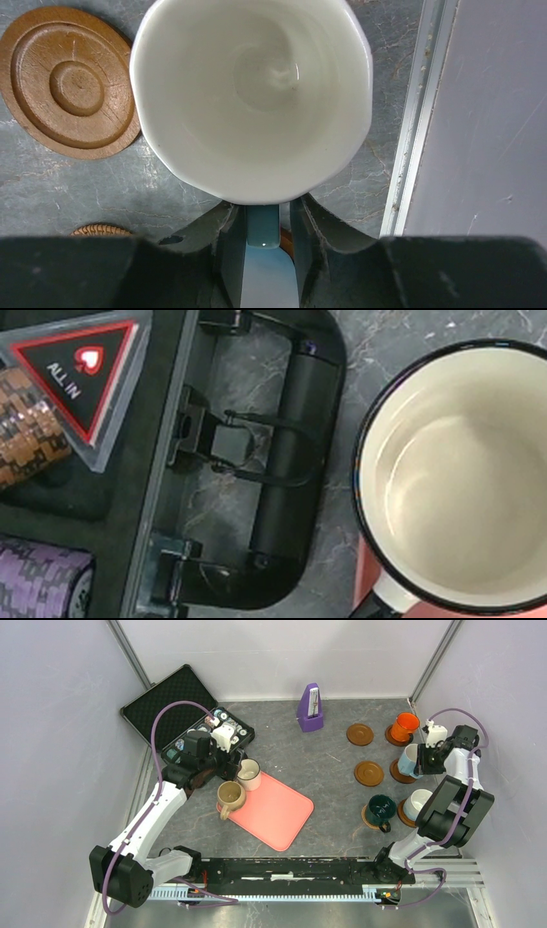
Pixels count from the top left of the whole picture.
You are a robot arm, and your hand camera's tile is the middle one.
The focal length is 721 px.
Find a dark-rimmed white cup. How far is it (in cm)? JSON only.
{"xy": [491, 479], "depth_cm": 31.4}
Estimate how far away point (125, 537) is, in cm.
28.3
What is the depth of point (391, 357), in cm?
33.3
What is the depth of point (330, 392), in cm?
31.6
